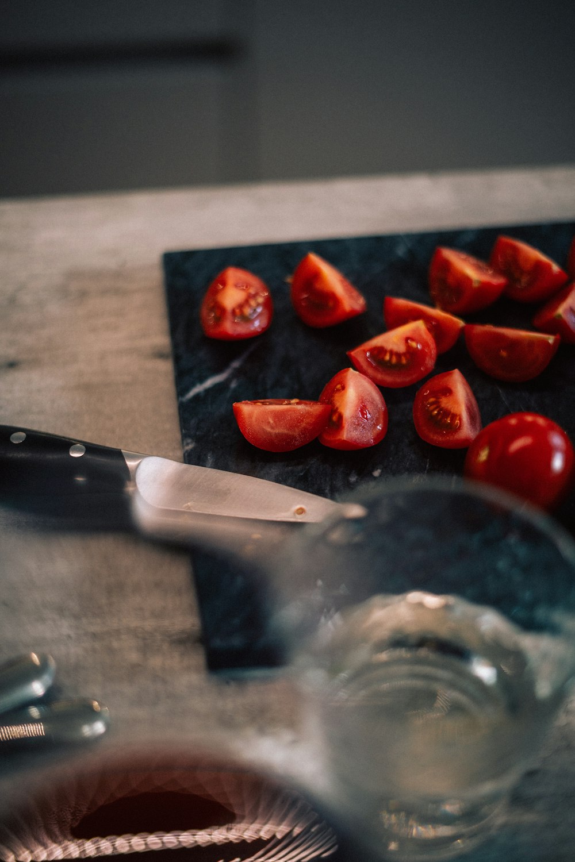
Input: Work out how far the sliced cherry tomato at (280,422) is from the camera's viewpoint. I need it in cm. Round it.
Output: 46
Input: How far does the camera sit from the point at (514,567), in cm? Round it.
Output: 38
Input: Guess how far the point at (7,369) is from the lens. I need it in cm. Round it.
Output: 53
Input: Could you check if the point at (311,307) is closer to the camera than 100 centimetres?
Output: yes
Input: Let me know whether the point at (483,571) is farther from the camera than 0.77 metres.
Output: no
